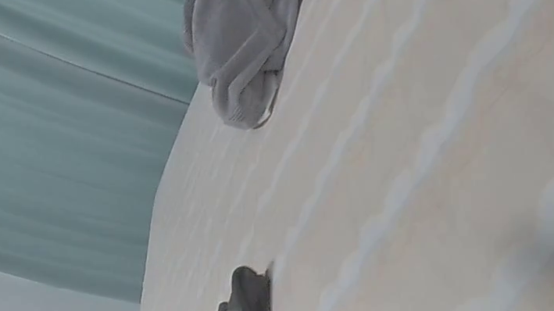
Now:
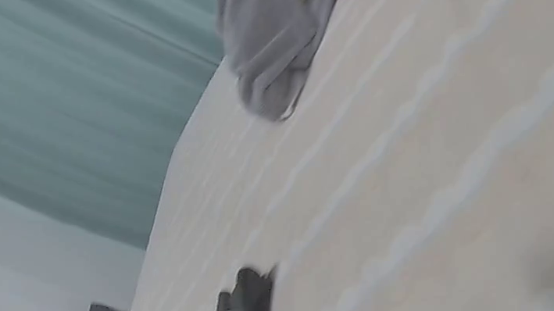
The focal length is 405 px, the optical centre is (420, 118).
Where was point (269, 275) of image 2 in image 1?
[267, 273]
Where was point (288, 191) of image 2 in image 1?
[276, 185]
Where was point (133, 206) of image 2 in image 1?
[126, 259]
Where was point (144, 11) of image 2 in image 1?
[113, 55]
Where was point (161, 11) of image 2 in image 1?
[130, 53]
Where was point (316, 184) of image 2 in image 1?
[303, 169]
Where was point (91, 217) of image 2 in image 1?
[84, 274]
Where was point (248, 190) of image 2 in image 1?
[235, 200]
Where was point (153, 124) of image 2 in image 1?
[136, 170]
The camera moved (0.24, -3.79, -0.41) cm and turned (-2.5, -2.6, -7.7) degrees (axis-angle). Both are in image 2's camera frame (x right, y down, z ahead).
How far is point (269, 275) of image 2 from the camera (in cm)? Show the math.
In image 1: (267, 273)
Lens distortion: too large to triangulate
Estimated depth ≈ 31.5 cm
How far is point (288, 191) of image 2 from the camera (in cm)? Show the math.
In image 1: (276, 185)
Lens distortion: too large to triangulate
Estimated depth ≈ 35.3 cm
